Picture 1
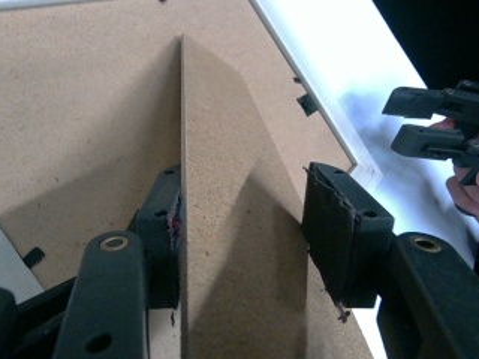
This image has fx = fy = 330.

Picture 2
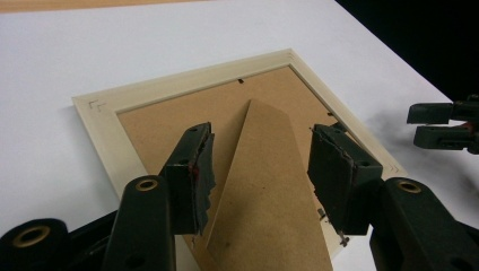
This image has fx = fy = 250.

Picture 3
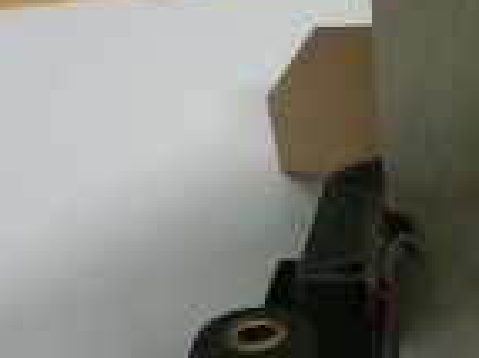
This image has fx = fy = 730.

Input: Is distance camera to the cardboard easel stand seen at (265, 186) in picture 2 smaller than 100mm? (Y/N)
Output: N.
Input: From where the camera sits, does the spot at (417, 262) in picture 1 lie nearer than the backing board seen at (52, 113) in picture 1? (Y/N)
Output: Y.
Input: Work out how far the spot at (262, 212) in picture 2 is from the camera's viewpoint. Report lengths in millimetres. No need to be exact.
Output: Approx. 123mm.
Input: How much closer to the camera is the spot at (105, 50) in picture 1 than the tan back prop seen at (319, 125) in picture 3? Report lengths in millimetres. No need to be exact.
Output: 125mm.
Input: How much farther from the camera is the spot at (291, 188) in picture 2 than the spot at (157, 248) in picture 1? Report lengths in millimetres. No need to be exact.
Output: 84mm.
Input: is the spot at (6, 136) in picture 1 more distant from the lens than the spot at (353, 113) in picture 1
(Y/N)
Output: N.
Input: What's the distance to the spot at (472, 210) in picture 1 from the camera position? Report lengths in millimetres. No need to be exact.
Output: Approx. 301mm.
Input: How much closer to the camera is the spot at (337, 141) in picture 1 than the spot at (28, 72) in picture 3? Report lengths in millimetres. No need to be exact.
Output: 73mm.
